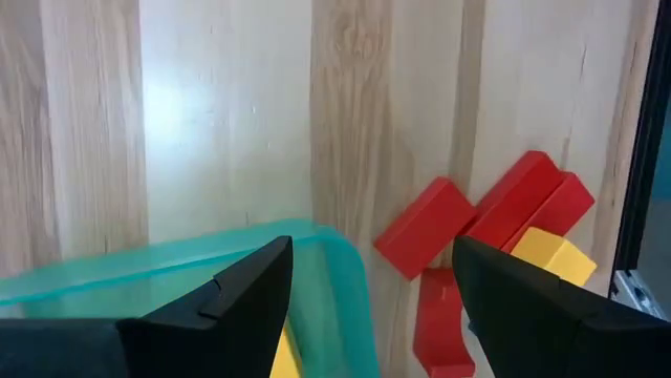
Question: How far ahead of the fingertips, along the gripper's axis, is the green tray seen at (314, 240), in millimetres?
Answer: 85 millimetres

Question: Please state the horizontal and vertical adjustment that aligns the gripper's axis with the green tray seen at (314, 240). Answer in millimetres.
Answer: left: 25 millimetres / down: 41 millimetres

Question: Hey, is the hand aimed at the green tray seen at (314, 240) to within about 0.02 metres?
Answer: nope

